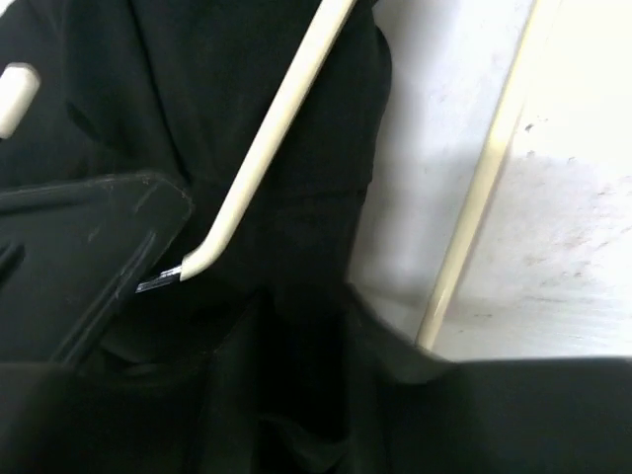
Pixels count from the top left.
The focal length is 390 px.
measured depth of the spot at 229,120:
0.113 m
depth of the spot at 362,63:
0.100 m
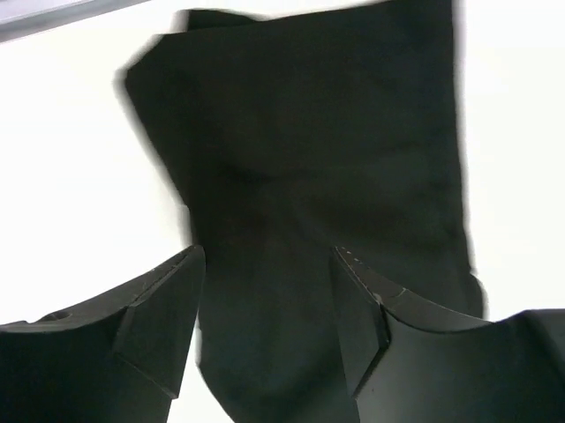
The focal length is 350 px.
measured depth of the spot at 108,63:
0.190 m
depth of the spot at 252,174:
0.228 m
